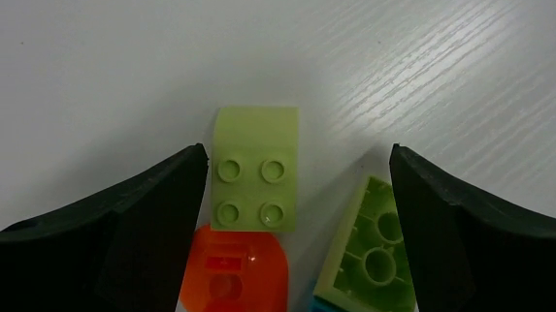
The distance from the camera to the lime-green lego seen at (255, 137) comes out to 144 millimetres.
The lateral move that lines the hand up with the lime-green lego seen at (255, 137) is 15 millimetres to the left.
